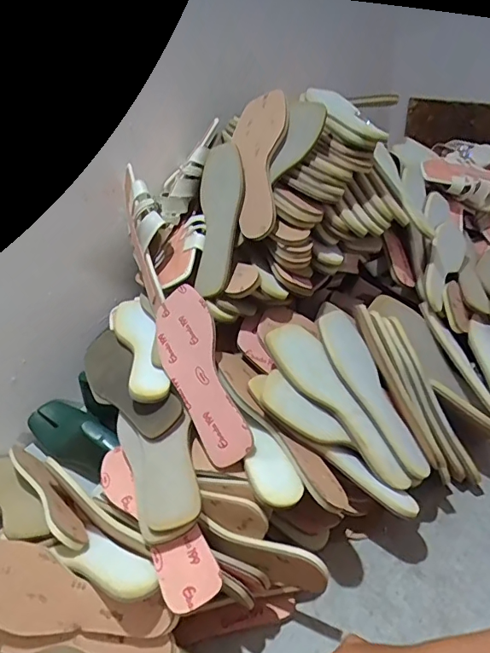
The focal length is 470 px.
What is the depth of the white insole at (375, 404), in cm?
62.9
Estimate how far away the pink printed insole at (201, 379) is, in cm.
59.1
